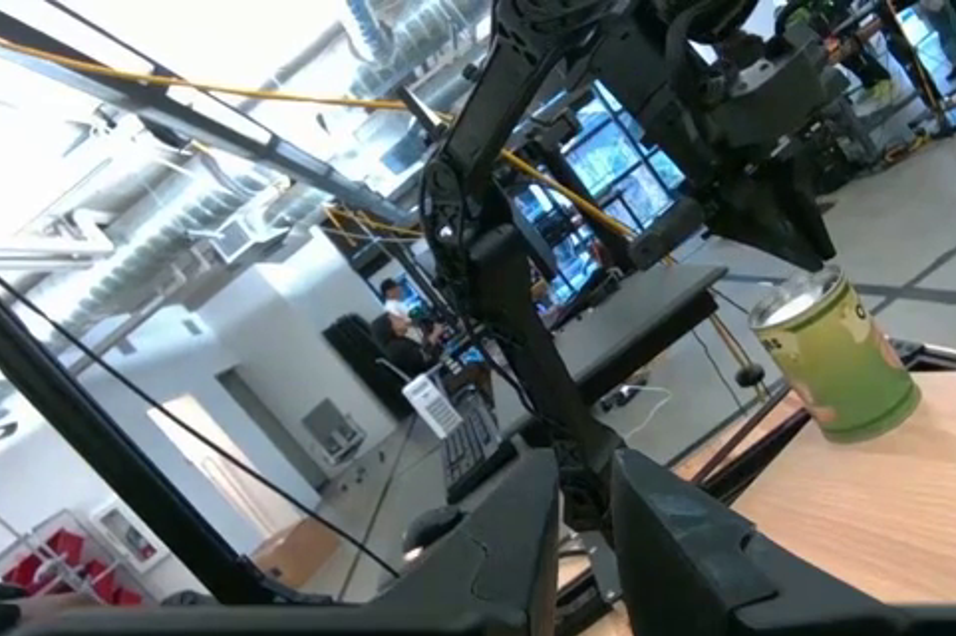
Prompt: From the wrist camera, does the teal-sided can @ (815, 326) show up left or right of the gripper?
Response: right

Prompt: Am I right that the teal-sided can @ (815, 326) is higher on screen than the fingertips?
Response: yes

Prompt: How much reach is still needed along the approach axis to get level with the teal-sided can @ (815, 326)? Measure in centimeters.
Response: 29

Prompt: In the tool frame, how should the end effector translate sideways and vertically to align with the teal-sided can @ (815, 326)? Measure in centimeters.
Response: 17 right, 7 down

